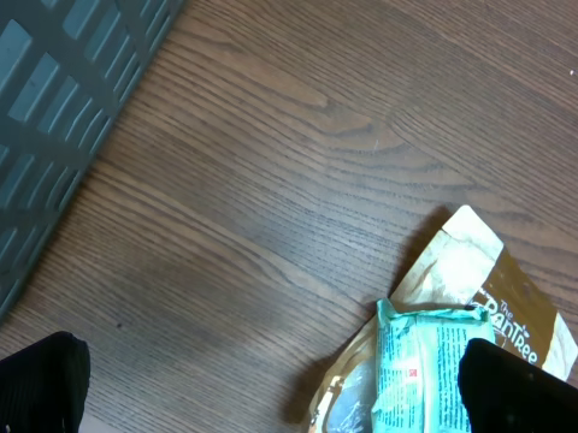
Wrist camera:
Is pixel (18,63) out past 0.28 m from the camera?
No.
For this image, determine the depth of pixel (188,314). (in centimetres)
27.7
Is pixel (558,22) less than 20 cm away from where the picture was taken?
No.
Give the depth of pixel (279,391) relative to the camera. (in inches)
11.2
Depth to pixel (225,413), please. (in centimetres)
27.9
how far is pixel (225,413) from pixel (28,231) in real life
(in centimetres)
18.0
